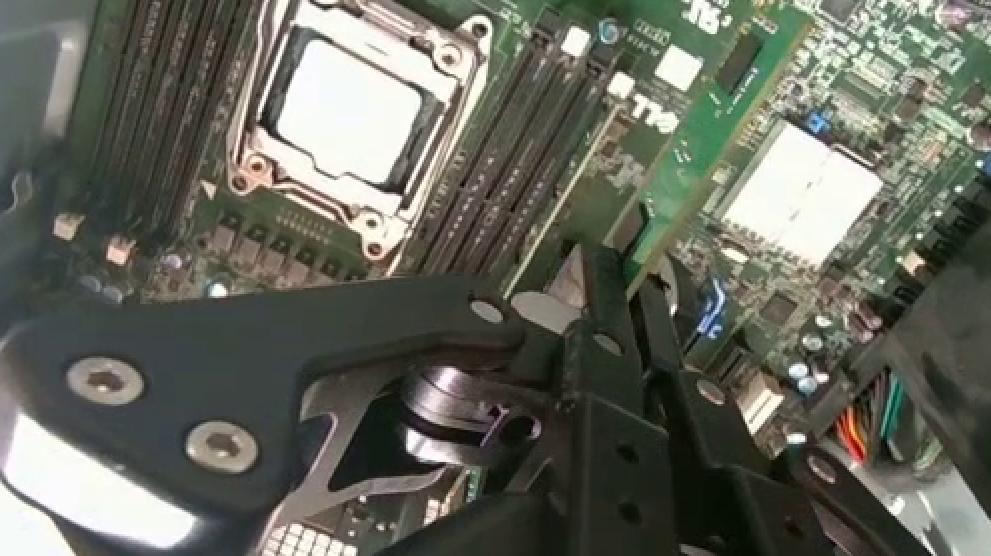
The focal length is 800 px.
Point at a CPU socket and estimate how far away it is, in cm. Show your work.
Position in the image: (361, 91)
Opposite edges: (256, 49), (455, 148)
Size in the image = sqrt((455 - 256)^2 + (148 - 49)^2) = 222 px
Actual size ≈ 7.6 cm
Distance = focal length * actual size / size in the image = 800 * 7.6 / 222 = 27.4 cm
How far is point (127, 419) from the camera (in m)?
0.072
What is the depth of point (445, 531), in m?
0.082
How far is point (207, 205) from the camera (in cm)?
30.7
